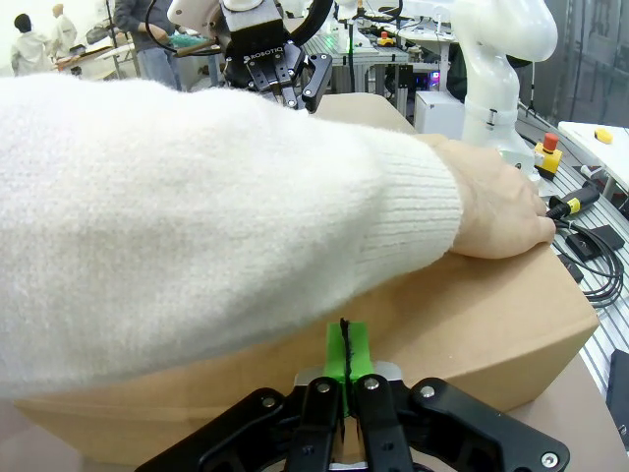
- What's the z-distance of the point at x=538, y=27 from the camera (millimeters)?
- 416 millimetres
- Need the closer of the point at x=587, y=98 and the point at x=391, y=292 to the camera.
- The point at x=391, y=292
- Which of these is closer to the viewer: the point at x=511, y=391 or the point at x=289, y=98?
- The point at x=511, y=391
